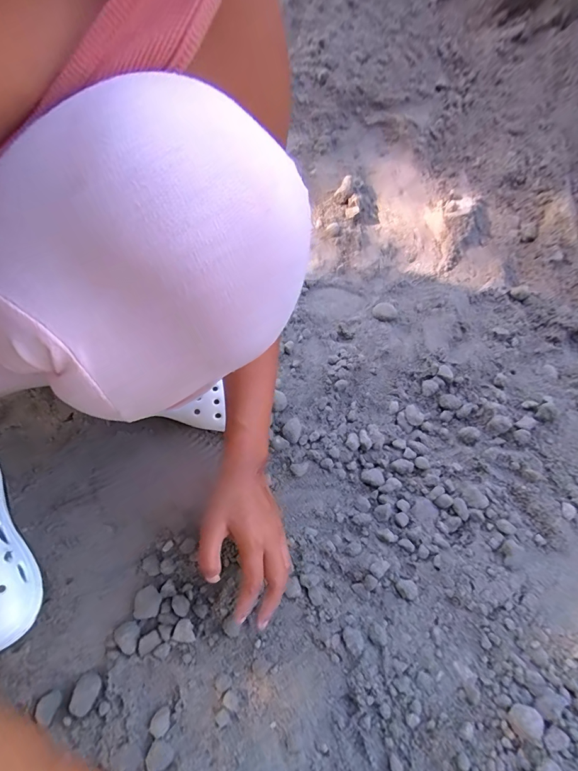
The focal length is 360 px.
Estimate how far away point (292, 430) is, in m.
0.49
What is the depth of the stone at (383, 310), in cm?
60.0
